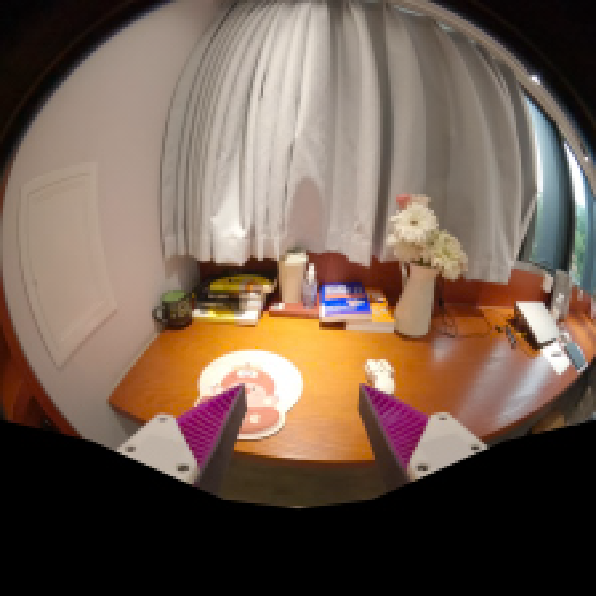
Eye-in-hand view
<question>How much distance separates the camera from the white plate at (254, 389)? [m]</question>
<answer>The camera is 0.454 m from the white plate at (254, 389).</answer>
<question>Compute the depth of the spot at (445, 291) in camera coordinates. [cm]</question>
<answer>I'd estimate 78.3 cm.</answer>
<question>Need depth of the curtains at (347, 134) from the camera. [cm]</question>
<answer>About 56.7 cm from the camera.</answer>
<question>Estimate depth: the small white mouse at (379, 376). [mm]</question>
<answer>It's roughly 449 mm from the lens.</answer>
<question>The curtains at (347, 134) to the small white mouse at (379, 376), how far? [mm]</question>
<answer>Close to 671 mm.</answer>
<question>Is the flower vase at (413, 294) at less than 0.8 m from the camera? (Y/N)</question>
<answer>Y</answer>
